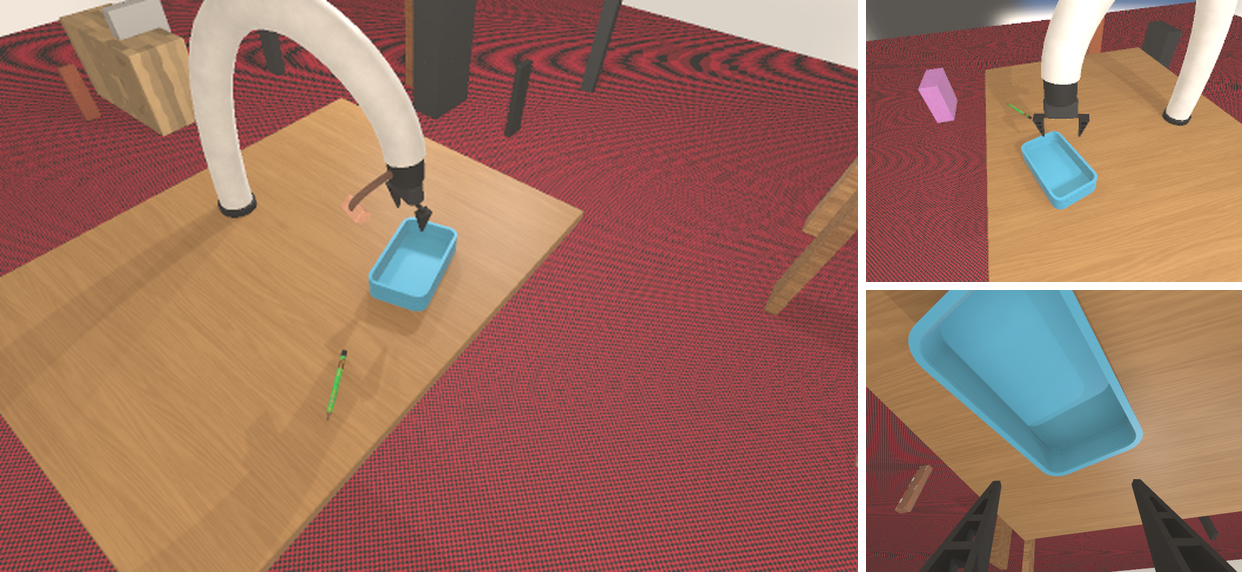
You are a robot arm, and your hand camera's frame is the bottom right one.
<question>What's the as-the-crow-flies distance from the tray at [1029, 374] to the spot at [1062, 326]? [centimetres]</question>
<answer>6.0 centimetres.</answer>
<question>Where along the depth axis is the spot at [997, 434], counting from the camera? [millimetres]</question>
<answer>295 millimetres.</answer>
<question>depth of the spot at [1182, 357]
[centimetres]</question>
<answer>22.3 centimetres.</answer>
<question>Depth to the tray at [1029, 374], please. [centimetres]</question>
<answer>23.1 centimetres.</answer>
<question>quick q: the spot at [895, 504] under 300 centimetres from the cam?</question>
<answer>Yep.</answer>
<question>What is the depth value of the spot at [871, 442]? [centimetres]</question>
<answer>150.6 centimetres.</answer>
